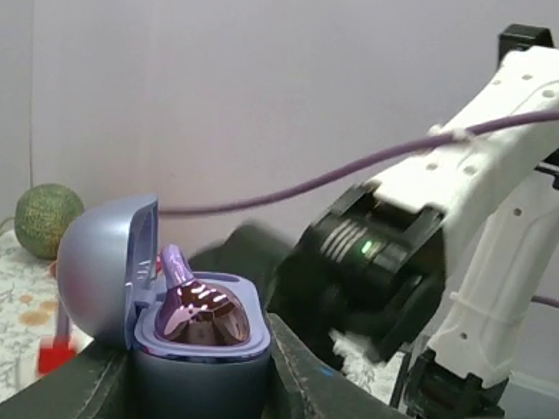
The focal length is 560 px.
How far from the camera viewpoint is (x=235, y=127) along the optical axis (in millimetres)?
872

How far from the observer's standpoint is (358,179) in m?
0.828

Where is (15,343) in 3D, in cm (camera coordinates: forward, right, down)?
(66.2, -33.4, 16.9)

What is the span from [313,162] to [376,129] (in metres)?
0.101

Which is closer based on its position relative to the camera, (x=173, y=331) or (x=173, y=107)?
(x=173, y=331)

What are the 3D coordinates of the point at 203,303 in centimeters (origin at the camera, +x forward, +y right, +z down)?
(10.5, -1.4, 1.8)

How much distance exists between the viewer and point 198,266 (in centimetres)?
26.6

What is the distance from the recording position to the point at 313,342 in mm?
288

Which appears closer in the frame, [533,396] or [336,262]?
[336,262]

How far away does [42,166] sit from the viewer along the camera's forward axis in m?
1.018

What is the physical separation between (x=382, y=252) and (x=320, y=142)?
539 millimetres

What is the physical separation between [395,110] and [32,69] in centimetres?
62.9

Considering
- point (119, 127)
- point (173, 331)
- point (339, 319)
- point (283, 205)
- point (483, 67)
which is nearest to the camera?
point (173, 331)

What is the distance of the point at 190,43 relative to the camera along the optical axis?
0.861m

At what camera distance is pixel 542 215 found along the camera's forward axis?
1.569 ft

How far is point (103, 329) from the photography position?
3.88 inches

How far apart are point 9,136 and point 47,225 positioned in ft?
0.747

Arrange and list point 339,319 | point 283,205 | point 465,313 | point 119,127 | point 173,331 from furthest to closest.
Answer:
point 119,127
point 283,205
point 465,313
point 339,319
point 173,331

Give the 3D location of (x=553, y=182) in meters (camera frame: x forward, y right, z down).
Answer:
(0.470, 0.213, -0.020)

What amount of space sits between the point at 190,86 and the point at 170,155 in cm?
11.7

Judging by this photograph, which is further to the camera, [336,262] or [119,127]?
[119,127]

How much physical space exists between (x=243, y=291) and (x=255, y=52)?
0.751m

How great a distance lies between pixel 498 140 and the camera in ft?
1.209
